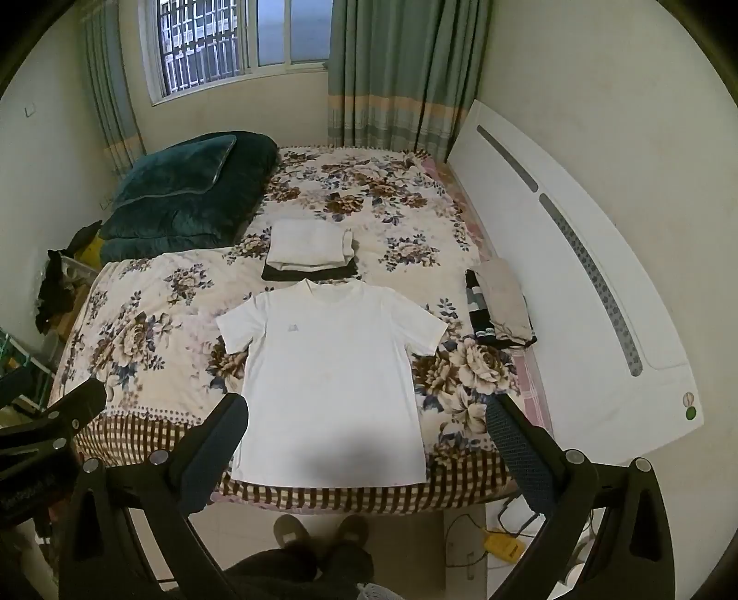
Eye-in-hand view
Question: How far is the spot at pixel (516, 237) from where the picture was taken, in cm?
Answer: 96.1cm

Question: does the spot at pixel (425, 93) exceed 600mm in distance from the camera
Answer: yes

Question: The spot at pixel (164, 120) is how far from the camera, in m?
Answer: 1.274m

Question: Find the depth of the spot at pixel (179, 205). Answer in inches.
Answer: 36.1in

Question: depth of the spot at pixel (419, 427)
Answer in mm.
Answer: 654mm

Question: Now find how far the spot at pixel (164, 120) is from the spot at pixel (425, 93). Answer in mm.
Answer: 1812mm

